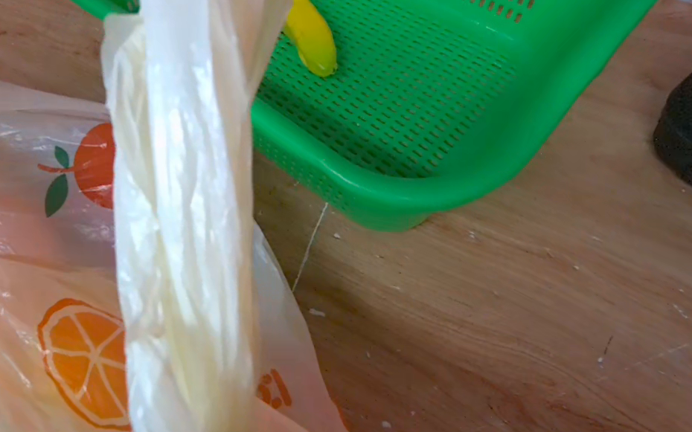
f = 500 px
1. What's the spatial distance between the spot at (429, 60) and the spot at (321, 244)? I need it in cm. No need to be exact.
Approximately 17 cm
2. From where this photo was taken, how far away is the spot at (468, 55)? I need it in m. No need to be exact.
Approximately 0.42 m
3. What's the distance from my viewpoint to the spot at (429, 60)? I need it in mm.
Approximately 417 mm
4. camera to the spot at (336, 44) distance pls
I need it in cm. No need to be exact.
Approximately 42 cm
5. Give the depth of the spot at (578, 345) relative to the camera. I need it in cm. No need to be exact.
Approximately 32 cm
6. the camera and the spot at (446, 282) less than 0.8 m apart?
Yes
